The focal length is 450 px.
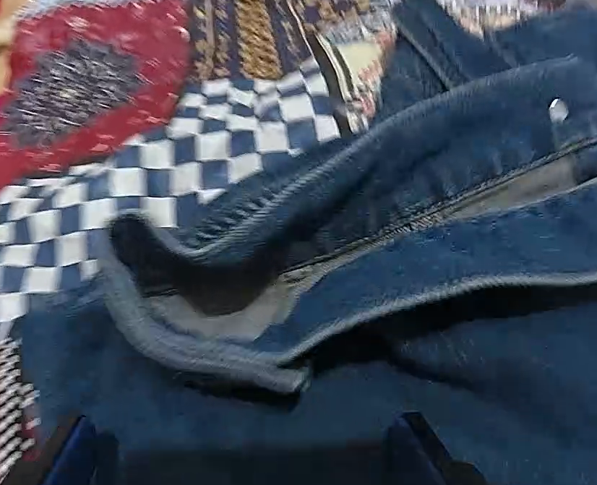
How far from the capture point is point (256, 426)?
130mm

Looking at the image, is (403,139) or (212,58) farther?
(212,58)

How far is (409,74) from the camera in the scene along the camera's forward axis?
186mm

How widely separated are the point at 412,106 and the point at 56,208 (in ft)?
0.544

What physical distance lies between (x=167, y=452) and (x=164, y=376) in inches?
1.11

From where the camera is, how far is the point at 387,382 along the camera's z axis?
133 mm

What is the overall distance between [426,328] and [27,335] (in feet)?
0.512

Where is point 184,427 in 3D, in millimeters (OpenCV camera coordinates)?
(-36, 60, 132)

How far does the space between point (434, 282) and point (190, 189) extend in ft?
0.412

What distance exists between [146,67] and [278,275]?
22.7cm

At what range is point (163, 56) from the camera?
308 millimetres

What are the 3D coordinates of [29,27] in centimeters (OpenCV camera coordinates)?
(-22.1, -19.6, 29.9)

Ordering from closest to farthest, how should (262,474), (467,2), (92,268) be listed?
(262,474), (92,268), (467,2)

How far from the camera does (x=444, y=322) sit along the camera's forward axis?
0.436 ft

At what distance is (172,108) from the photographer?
235 millimetres

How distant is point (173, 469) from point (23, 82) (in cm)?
32.1

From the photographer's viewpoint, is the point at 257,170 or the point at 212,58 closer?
the point at 257,170

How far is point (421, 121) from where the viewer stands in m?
0.162

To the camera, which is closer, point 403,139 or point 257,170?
point 403,139

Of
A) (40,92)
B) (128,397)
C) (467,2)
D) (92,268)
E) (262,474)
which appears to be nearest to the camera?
(262,474)

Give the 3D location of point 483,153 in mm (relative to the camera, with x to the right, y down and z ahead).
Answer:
(71, -36, 159)

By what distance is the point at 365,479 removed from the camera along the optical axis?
0.374ft

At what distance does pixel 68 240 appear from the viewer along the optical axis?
184 mm
